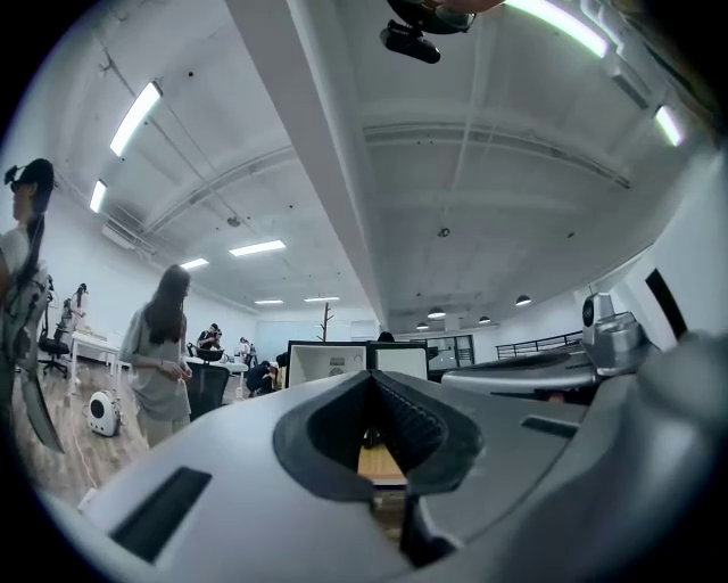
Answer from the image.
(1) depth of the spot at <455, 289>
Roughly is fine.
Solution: 537 centimetres.
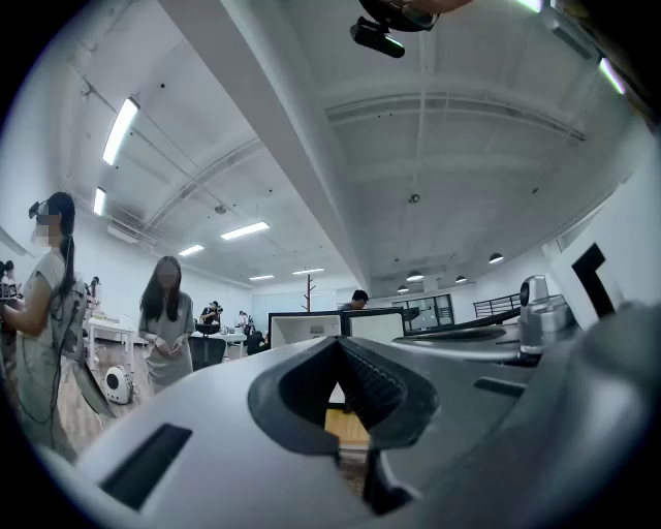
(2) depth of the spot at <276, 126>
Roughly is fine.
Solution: 67 centimetres.
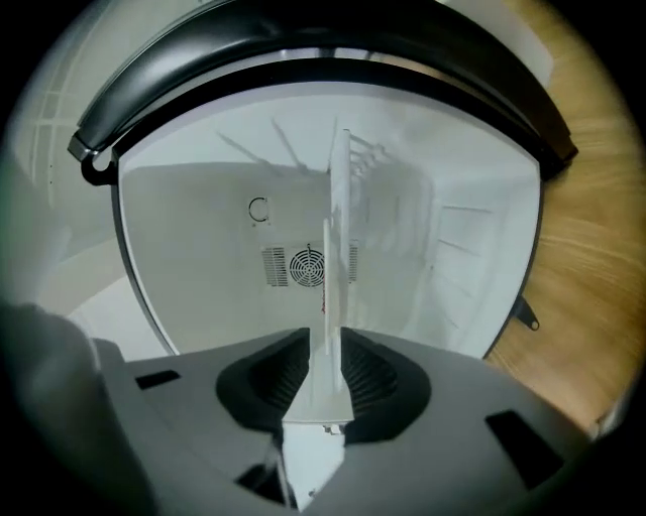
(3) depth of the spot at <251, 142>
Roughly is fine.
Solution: 10 centimetres.
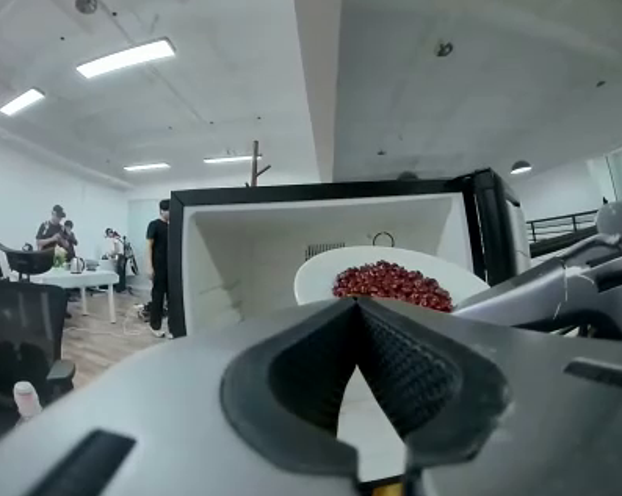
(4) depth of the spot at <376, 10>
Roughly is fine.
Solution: 159 centimetres.
